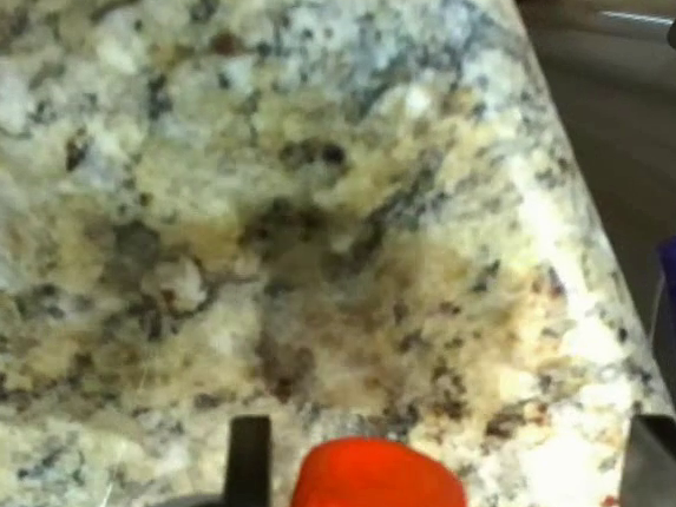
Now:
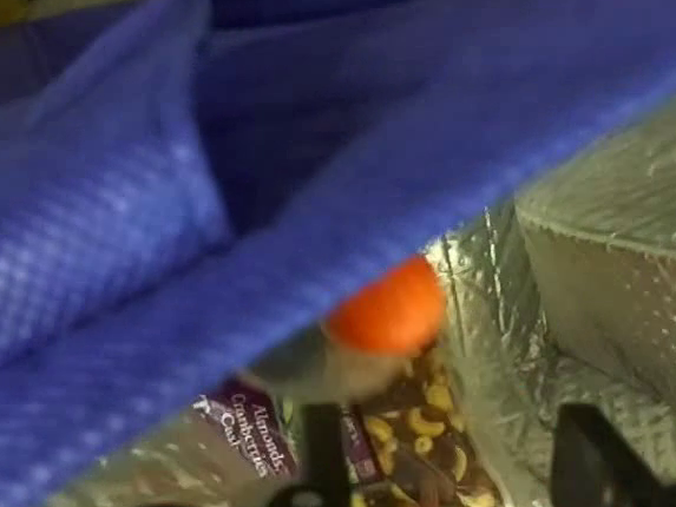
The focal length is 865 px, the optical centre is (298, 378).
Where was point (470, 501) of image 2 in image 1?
out of view
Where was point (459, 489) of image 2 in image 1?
out of view
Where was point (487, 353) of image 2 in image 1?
out of view
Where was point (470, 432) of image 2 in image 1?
out of view
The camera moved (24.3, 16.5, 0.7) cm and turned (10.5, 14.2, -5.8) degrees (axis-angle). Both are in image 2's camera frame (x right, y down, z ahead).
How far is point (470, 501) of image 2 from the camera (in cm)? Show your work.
In image 1: out of view, so can't triangulate
Estimated depth ≈ 41.1 cm
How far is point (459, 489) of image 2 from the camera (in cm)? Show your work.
In image 1: out of view, so can't triangulate
Estimated depth ≈ 41.3 cm
